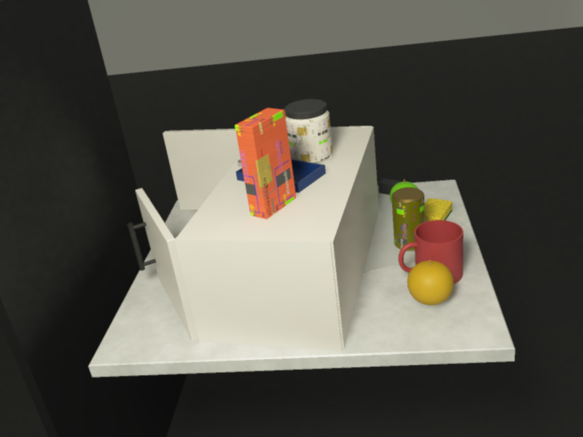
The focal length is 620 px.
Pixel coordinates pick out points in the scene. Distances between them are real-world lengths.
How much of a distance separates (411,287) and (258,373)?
0.968m

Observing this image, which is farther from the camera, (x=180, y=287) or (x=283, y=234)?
(x=180, y=287)

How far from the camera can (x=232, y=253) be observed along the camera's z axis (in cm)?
101.5

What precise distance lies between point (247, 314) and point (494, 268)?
1489 millimetres

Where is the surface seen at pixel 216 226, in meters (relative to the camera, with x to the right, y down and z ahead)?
(-0.127, 0.014, 1.053)

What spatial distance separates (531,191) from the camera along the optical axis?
2795 millimetres

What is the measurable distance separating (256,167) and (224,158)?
51.6cm

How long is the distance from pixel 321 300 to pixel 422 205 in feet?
1.208

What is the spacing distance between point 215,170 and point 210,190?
0.191ft

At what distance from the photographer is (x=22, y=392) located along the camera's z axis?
2.021 meters

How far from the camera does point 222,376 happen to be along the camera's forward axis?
1.968 m

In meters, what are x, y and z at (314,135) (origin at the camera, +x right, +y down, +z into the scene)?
(0.044, -0.161, 1.205)

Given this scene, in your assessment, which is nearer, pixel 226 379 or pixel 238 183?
pixel 238 183

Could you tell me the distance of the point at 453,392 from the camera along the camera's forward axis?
70.56 inches

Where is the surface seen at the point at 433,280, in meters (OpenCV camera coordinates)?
(0.251, 0.110, 1.099)

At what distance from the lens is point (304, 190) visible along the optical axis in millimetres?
1137

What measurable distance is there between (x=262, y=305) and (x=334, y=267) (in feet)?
0.497

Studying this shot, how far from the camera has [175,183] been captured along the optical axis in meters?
1.582

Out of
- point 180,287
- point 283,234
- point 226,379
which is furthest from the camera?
point 226,379

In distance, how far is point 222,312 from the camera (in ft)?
3.554

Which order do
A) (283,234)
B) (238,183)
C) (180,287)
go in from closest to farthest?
(283,234)
(180,287)
(238,183)

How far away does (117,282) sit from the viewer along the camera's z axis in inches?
59.61
